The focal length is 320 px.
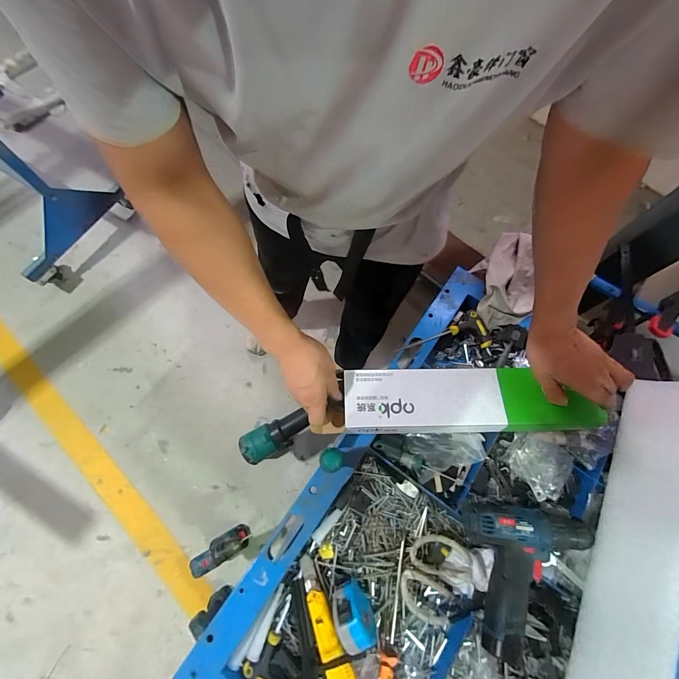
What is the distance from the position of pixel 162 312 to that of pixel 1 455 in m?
0.751

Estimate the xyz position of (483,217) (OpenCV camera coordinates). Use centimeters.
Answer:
(74.1, -62.5, 165.9)

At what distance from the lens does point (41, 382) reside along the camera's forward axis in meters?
1.309

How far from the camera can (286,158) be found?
33.4 centimetres

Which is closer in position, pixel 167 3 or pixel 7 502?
pixel 167 3

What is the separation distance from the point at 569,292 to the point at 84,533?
1609mm

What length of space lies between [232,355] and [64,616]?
1003mm

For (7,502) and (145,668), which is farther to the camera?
(7,502)

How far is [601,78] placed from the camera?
239 mm

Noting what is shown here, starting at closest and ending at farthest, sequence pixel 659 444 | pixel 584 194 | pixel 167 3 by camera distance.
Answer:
pixel 167 3, pixel 584 194, pixel 659 444

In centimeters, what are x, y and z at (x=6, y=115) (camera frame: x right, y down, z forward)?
(-167.1, -112.4, 161.9)

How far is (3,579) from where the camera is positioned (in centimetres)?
108.4

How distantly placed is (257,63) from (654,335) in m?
0.717

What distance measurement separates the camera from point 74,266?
4.784ft

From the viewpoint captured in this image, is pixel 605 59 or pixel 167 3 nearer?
pixel 167 3

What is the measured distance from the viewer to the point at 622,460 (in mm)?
483

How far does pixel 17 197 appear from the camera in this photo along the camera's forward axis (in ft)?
5.325

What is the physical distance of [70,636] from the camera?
104.4 centimetres

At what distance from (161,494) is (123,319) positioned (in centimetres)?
76.3

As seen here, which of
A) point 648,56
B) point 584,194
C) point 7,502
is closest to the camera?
point 648,56

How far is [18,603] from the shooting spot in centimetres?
107.0

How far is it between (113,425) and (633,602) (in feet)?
4.983

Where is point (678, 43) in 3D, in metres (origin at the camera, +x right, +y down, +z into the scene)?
(0.214, -0.187, 0.204)
